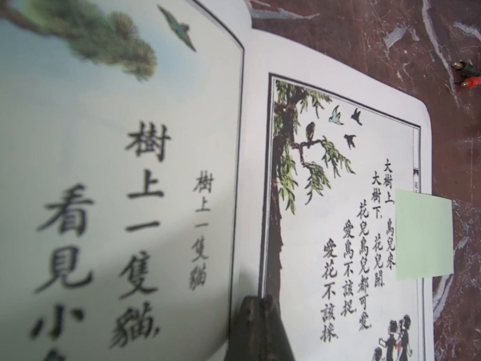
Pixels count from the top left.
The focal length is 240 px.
Q1. Would the pale green sticky note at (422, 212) have a bigger row number than the page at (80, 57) in an image array where row 0 is the top?
A1. yes

Q2. Working up from the photo's lower edge, would the page be met later than the pale green sticky note?
A2. yes

Q3. Suppose something hits the pale green sticky note on the side opposite the page. Does the pale green sticky note move left or right in the image?
A3. left

Q4. With the gripper at the image centre, which of its sides is less likely to bump the pale green sticky note, right or left?
A4. left

Q5. If a photographer sorted just the page and the pale green sticky note into near and far layers, would the page go in the background or the foreground?
A5. the foreground

Q6. Scanning the gripper left-to-right across the camera view, does it line up with the page before or after crossing where it is now?
A6. before

